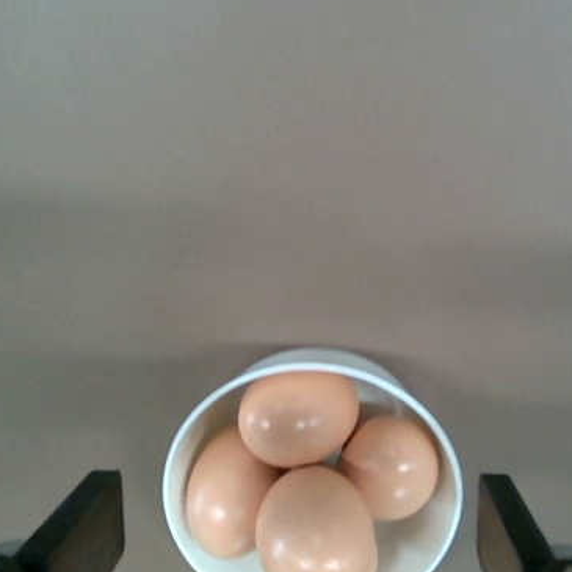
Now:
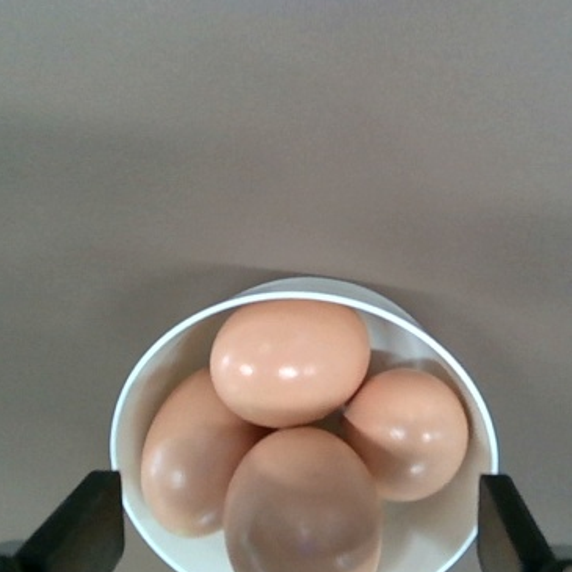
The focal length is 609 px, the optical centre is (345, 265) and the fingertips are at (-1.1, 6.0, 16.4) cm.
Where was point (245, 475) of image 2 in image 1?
[269, 506]
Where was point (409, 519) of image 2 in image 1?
[398, 534]
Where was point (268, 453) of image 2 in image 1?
[285, 489]
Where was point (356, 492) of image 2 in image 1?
[354, 513]
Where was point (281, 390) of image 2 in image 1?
[293, 439]
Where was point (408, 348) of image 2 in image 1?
[389, 400]
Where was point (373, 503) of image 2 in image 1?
[368, 523]
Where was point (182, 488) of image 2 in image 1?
[220, 520]
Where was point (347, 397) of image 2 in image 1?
[343, 440]
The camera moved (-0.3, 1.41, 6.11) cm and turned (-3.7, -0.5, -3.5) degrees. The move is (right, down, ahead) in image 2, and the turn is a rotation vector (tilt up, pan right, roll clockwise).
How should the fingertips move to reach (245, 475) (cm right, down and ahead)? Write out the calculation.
In image 1: (269, 506)
Lens distortion: small
With the camera's turn undone = (269, 506) rotated by (3.7, 0.5, 3.5) degrees = (263, 457)
Shift in x = 263 - 245 = 18 px
Pixels from centre = 263 - 345 = -82 px
Depth = (focal length * move right - pixels from centre * move ahead) / shift = (609 * (-0.3) - (-82) * 6.11) / 18 = (-182.7 - (-501.02)) / 18 = 318.32 / 18 = 17.7 cm
Right of the camera = (x - centre x) * depth / focal length = (245 - 345) * 17.7 / 609 = -2.9 cm
Down from the camera = (y - centre y) * depth / focal length = (475 - 265) * 17.7 / 609 = 6.1 cm
Offset = (right, down, depth) - fingertips = (-2.9, 6.1, 17.7) - (-1.1, 6.0, 16.4) = (-1.8, 0.1, 1.3) cm
Would the fingertips close on that exact spot? maybe
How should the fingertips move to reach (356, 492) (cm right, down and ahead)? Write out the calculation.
In image 1: (354, 513)
Lens distortion: small
With the camera's turn undone = (354, 513) rotated by (3.7, 0.5, 3.5) degrees = (345, 469)
Shift in y = 469 - 492 = -23 px
Pixels from centre = 469 - 265 = 204 px
Depth = (focal length * move down - pixels from centre * move ahead) / shift = (609 * 1.41 - 204 * 6.11) / (-23) = (858.69 - 1246.44) / (-23) = -387.75 / (-23) = 16.9 cm
Right of the camera = (x - centre x) * depth / focal length = (356 - 345) * 16.9 / 609 = 0.3 cm
Down from the camera = (y - centre y) * depth / focal length = (492 - 265) * 16.9 / 609 = 6.3 cm
Offset = (right, down, depth) - fingertips = (0.3, 6.3, 16.9) - (-1.1, 6.0, 16.4) = (1.4, 0.3, 0.5) cm
Would the fingertips close on that exact spot? maybe
